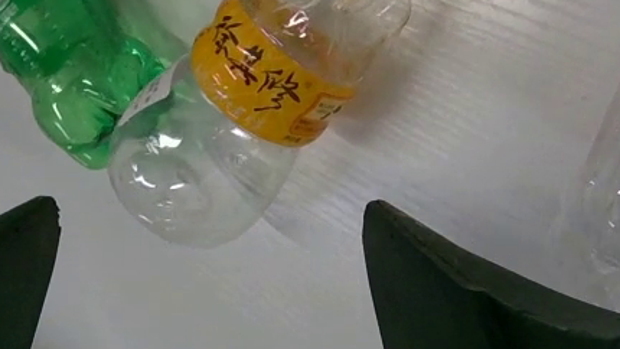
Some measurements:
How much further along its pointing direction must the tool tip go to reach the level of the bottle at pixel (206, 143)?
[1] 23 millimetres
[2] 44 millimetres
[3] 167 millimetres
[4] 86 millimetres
[2]
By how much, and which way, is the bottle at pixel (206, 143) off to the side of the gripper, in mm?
left: 3 millimetres
